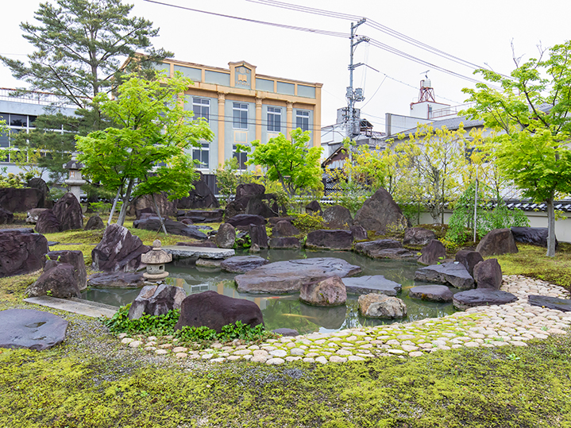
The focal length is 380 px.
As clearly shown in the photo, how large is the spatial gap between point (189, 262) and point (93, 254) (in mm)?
3028

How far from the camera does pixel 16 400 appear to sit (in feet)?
9.88

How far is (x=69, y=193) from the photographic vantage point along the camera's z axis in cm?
1448

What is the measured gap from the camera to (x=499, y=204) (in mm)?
12009

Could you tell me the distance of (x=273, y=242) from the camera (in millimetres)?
15564

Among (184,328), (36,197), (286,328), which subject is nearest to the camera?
(184,328)

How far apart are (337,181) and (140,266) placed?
16467mm

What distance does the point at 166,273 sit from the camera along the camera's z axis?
777cm

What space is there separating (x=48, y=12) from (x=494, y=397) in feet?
80.2

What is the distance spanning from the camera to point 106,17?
19962mm

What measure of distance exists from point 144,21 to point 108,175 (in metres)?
12.8

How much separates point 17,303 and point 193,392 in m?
4.43

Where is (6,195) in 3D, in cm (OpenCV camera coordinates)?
(-1261, -83, 1746)

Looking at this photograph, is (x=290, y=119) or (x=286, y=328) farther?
(x=290, y=119)

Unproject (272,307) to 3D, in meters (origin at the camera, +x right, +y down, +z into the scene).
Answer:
(-0.24, 1.83, 7.36)

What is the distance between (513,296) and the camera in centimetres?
653

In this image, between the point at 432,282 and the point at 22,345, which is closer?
the point at 22,345

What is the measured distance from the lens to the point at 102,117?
2008cm

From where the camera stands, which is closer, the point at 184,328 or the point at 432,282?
the point at 184,328

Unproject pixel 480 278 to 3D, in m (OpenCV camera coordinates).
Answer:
(3.90, 1.29, 7.40)

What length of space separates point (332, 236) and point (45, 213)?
10631mm

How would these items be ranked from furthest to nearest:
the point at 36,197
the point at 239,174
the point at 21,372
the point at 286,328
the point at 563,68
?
the point at 239,174 → the point at 36,197 → the point at 563,68 → the point at 286,328 → the point at 21,372

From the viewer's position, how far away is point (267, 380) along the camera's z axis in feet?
10.8
